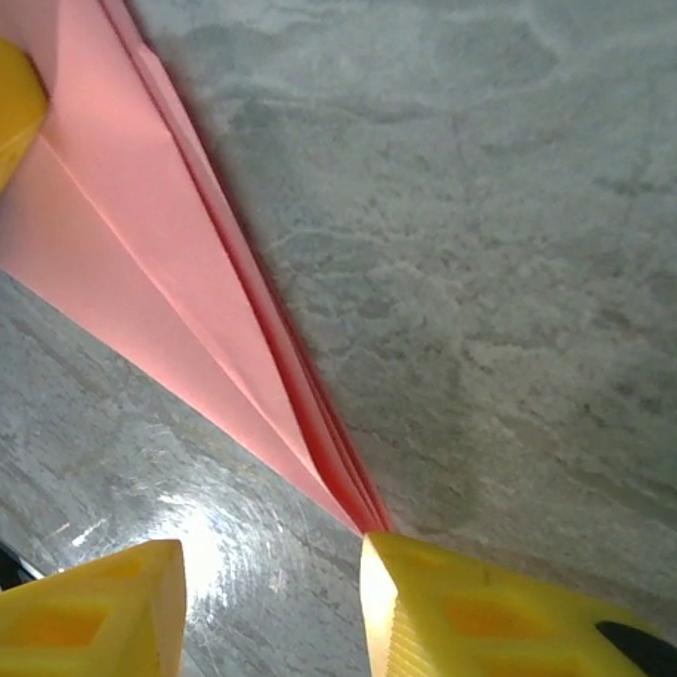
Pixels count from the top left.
Under 0.1 metres from my fingertips to the paper seen at [113, 222]? Write 1 for yes and 0 for no.
1
